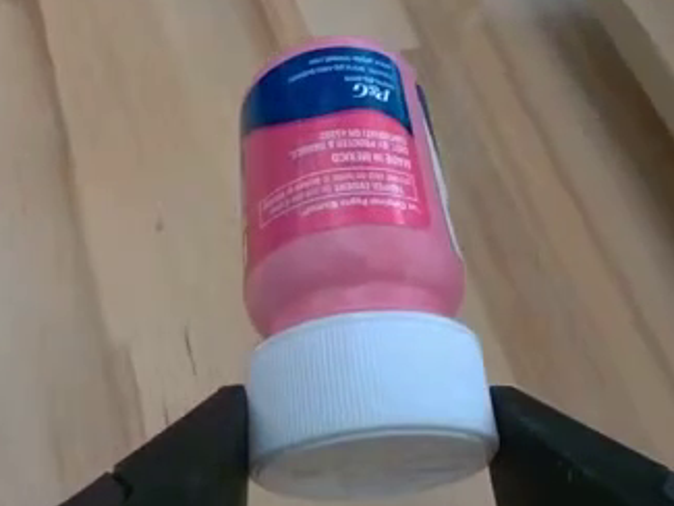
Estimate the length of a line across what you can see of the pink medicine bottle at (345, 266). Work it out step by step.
Physical size ~ 3.4 cm
Edges: (244, 273), (462, 260)
Size in the image = sqrt((462 - 244)**2 + (273 - 260)**2) = 218 px
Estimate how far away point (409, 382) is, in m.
0.09
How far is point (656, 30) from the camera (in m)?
0.21
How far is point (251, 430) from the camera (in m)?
0.09
